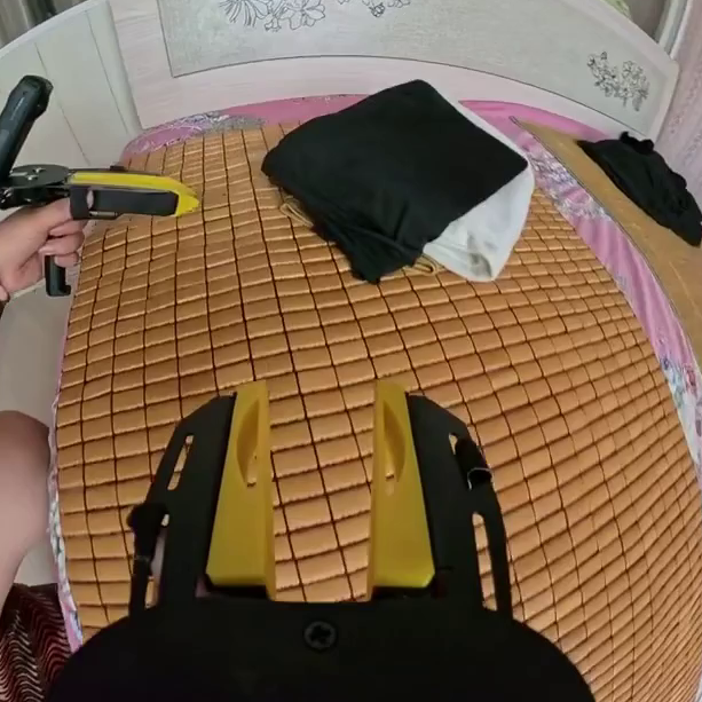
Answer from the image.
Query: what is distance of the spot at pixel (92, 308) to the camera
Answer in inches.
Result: 12.0 in.
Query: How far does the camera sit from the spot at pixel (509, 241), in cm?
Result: 33.4 cm.
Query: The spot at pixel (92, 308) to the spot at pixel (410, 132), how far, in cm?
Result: 45.0 cm.
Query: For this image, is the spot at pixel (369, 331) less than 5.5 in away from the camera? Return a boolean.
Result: False
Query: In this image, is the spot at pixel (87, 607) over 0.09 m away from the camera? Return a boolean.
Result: True
